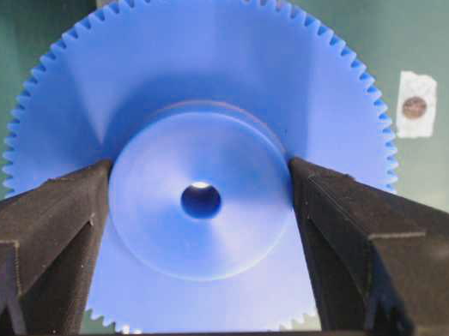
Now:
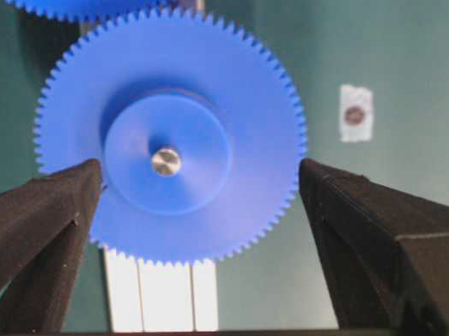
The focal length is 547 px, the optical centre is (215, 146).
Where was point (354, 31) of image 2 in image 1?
[420, 7]
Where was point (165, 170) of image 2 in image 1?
hidden
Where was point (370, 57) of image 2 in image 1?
[437, 39]
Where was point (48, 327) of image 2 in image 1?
on the gripper
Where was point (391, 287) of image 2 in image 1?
on the gripper
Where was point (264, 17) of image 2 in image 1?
out of view
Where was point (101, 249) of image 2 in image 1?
hidden
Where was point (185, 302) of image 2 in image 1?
hidden
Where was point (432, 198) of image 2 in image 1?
out of view
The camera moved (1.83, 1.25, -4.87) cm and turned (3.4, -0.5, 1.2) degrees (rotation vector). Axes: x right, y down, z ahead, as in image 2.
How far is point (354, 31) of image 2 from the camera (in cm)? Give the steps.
Match in image 1: (420, 7)
Lens distortion: small
Corrected for the turn = (420, 7) rotated by (-3.4, 0.5, -1.2) degrees = (420, 36)
Shift in x = 420 - 354 = 66 px
Pixels from centre = 420 - 215 = 205 px
Depth = (focal length × move right - pixels from centre × move ahead) / shift = (547 × 1.83 - 205 × (-4.87)) / 66 = (1001.01 - (-998.35)) / 66 = 1999.36 / 66 = 30.3 cm
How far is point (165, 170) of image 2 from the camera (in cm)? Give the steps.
Match in image 1: hidden, so can't triangulate
Depth ≈ 23.5 cm
